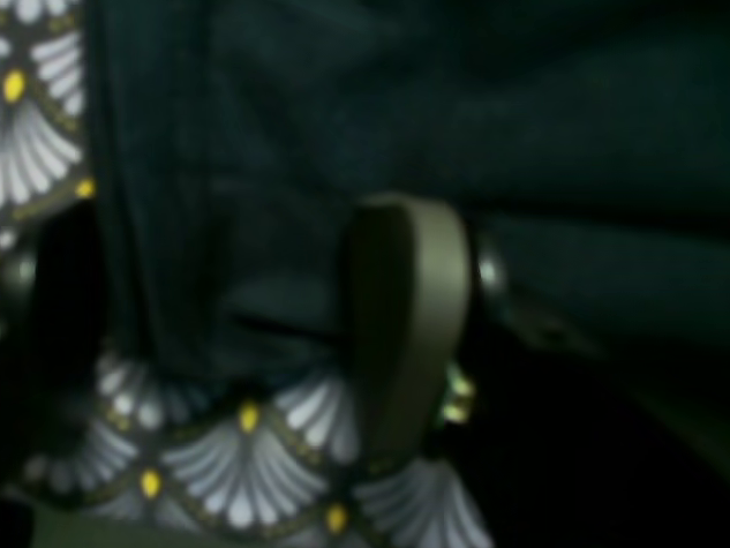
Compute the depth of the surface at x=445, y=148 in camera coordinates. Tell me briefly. Roughly 11.9 centimeters from the viewpoint.
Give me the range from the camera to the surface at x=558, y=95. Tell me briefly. The surface at x=558, y=95 sits about 12.7 centimeters away.
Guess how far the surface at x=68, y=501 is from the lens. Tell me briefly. Approximately 12.1 centimeters.
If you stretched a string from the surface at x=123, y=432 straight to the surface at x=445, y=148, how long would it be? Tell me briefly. They're about 8.3 centimeters apart.
